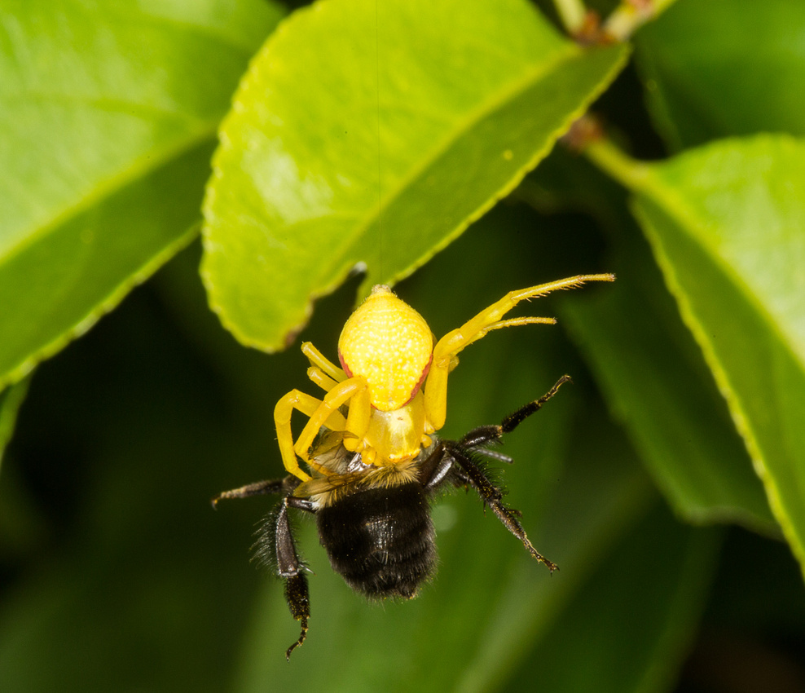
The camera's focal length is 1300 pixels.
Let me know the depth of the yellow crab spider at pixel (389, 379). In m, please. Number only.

0.065

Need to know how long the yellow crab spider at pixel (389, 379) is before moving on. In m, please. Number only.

0.019

